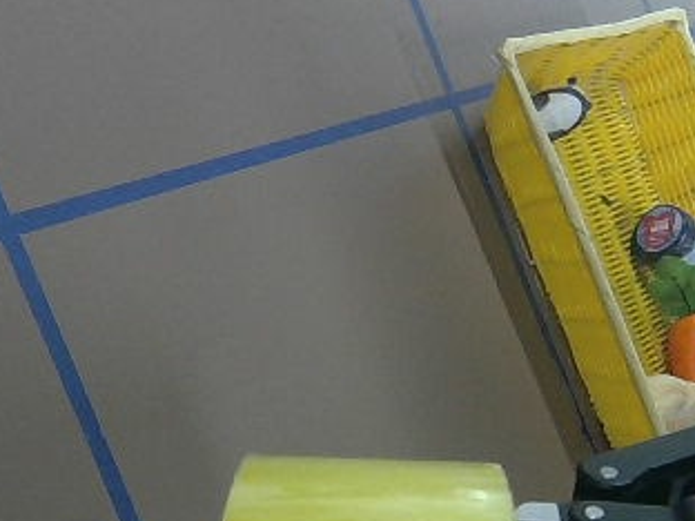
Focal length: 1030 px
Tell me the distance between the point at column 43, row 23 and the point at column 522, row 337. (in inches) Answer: Approximately 15.6 in.
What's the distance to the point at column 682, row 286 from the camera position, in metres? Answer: Approximately 0.861 m.
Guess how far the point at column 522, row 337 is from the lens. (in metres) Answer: Approximately 0.742 m.
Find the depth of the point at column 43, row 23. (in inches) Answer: Approximately 20.2 in.
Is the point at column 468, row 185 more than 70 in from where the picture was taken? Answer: No.
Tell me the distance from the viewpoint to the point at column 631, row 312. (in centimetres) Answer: Approximately 85.0 cm.
